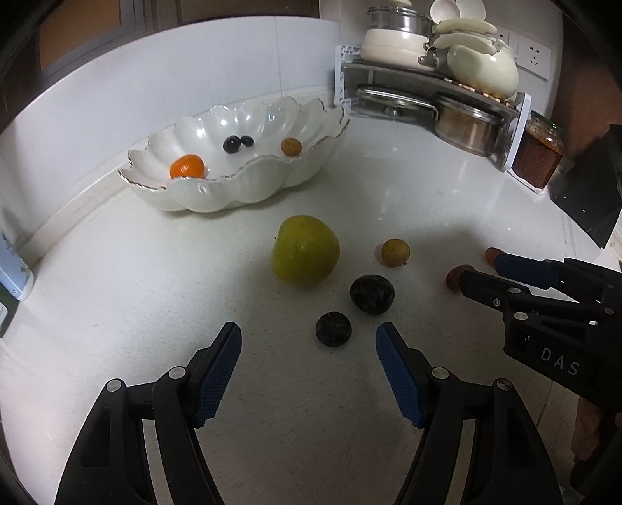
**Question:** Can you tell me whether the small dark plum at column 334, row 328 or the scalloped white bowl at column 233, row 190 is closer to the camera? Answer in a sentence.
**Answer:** That's the small dark plum.

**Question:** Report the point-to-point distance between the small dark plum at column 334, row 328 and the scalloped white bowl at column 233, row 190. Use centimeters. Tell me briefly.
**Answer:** Straight line: 12.9 cm.

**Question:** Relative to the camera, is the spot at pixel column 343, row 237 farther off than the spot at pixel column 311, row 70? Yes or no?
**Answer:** No.

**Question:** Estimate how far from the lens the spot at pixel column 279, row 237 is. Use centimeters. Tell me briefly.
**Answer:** About 15.1 cm from the camera.

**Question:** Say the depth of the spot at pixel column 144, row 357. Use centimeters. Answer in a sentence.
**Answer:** Its depth is about 13.4 cm.

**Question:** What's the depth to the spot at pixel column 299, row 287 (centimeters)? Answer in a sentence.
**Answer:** The depth is 17.2 cm.

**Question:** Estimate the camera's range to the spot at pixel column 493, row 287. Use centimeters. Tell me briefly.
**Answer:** Estimated at 10.4 cm.

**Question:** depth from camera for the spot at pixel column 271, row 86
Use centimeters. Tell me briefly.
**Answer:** Looks like 38.5 cm.

